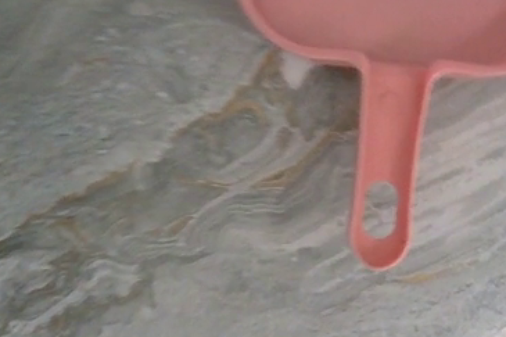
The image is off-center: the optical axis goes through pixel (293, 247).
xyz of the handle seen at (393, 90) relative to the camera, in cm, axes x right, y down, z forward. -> (4.0, -6.3, 21.8)
